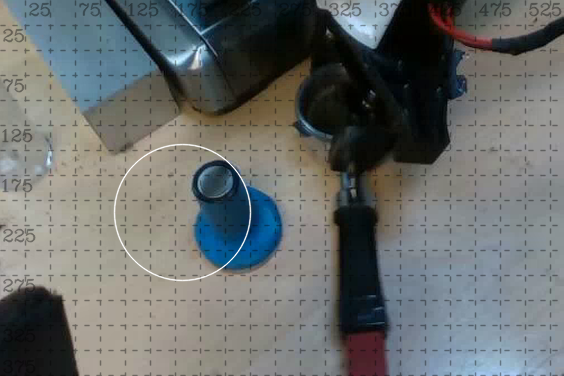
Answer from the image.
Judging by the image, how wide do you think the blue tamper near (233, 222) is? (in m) 0.046 meters
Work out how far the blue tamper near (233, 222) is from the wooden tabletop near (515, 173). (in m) 0.171 meters
